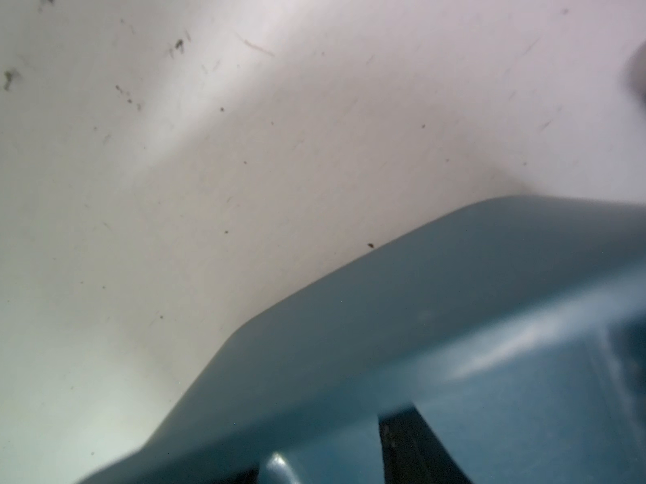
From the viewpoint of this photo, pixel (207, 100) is 8.3 centimetres away.
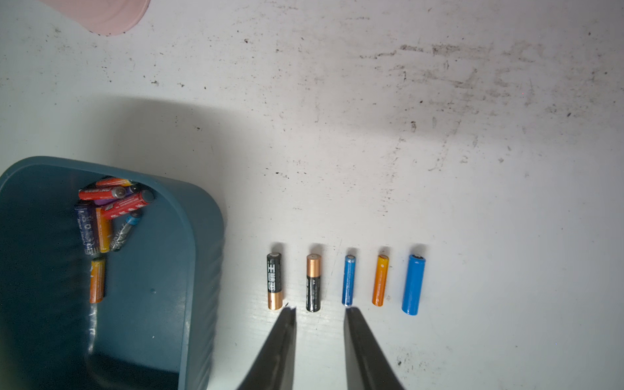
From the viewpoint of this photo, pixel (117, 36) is 21.0 centimetres away.
